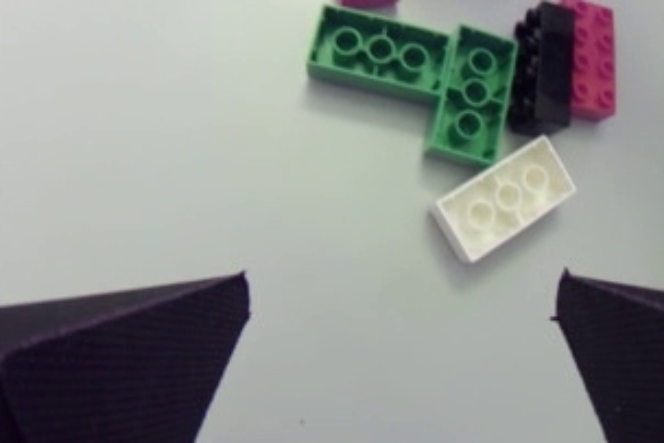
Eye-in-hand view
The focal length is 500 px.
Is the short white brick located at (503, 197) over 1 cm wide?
yep

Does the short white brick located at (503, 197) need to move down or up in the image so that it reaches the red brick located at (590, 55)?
up

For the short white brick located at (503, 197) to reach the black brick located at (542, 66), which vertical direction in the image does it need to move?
up

